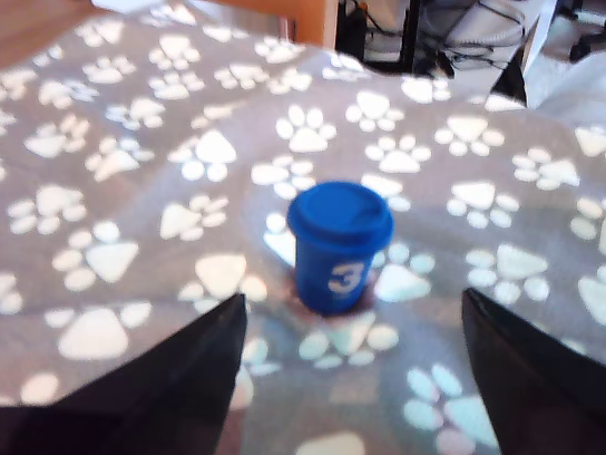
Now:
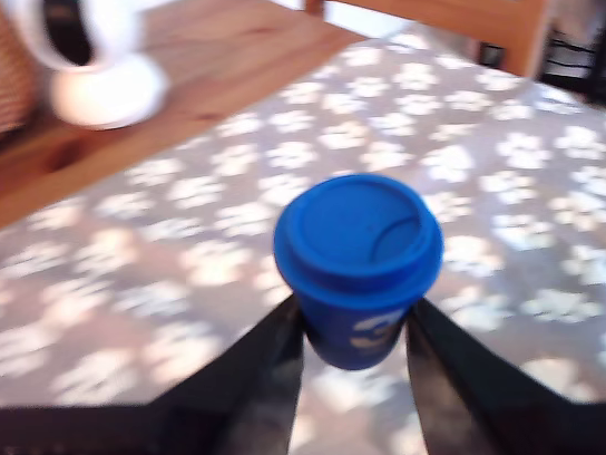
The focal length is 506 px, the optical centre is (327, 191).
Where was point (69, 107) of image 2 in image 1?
out of view
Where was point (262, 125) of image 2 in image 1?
out of view
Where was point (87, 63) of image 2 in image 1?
out of view
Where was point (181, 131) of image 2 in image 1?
out of view
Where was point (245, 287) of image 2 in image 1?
out of view
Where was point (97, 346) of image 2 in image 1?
out of view
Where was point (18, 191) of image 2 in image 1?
out of view
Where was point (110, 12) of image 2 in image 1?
out of view
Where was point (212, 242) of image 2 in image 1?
out of view
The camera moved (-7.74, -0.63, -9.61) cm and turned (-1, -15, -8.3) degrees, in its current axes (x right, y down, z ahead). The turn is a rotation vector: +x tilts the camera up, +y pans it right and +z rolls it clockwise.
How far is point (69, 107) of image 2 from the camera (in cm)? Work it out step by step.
Same point in image 1: out of view, so can't triangulate
Depth ≈ 42.6 cm
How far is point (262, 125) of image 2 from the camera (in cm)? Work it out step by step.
Same point in image 1: out of view, so can't triangulate
Depth ≈ 42.5 cm
